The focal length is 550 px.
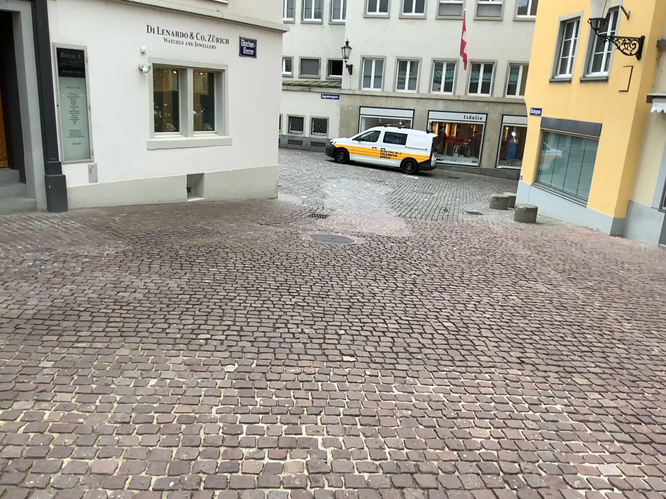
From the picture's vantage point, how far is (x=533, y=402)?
3.44 meters

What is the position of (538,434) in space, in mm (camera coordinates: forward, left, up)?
(3051, -1166, -1019)

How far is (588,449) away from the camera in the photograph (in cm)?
294

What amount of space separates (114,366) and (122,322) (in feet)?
2.72

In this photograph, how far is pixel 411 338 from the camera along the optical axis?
14.6ft

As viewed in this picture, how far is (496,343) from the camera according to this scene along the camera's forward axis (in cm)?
455

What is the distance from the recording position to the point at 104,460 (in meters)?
2.49

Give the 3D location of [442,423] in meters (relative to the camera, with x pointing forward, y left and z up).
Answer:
(3.07, -0.64, -0.97)

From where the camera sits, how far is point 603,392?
373 centimetres

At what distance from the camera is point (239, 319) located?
4.51m

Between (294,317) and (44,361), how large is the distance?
195 cm

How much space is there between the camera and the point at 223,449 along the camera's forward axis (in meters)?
2.65

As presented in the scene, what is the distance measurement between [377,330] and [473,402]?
4.33ft

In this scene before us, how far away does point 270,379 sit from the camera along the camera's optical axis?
11.4ft

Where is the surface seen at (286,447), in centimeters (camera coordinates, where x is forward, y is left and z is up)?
(271, 20, -97)

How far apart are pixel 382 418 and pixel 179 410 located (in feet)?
3.65

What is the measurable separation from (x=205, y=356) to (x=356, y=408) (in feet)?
3.77
